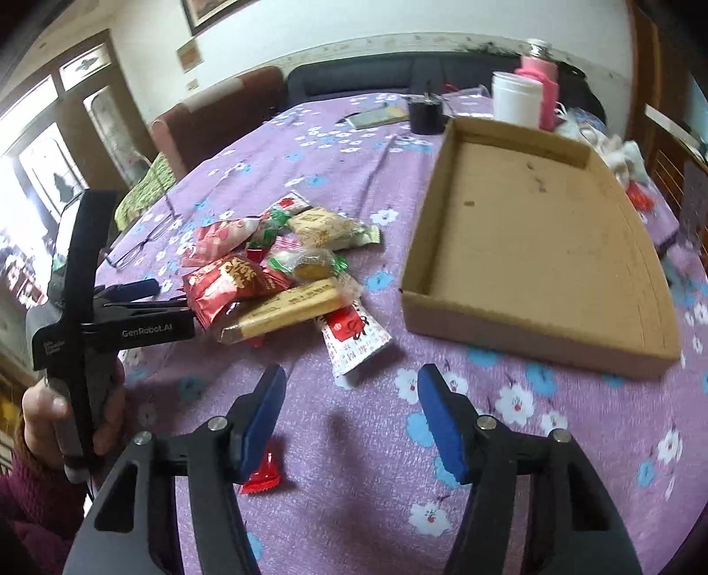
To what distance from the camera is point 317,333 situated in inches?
7.17

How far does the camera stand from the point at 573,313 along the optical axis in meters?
0.14

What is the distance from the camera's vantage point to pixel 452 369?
15.0 cm

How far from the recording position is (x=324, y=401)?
152 mm

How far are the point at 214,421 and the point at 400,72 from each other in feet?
5.22

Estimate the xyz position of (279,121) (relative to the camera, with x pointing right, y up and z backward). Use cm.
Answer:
(-17.9, 43.7, -55.7)

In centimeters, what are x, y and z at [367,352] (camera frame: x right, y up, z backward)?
(0.9, -3.1, -15.0)

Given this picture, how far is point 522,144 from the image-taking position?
0.27 metres

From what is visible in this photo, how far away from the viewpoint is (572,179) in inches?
9.11

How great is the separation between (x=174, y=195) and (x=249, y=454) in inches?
20.22

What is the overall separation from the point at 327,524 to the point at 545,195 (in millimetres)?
334

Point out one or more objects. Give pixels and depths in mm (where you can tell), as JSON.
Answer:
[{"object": "small red candy", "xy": [263, 478], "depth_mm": 122}, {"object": "cardboard tray", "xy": [531, 319]}, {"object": "white container", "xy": [516, 104], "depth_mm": 275}, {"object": "yellow biscuit bar", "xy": [288, 312], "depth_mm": 159}, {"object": "pink bottle", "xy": [549, 94]}]

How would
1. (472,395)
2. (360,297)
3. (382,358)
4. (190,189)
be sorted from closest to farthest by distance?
(472,395) < (382,358) < (360,297) < (190,189)

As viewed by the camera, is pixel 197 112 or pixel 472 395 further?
pixel 197 112

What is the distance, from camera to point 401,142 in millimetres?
345

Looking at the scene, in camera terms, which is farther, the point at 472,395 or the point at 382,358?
the point at 382,358

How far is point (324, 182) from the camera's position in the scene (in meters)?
0.31

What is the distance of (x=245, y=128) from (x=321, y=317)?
1.68 meters
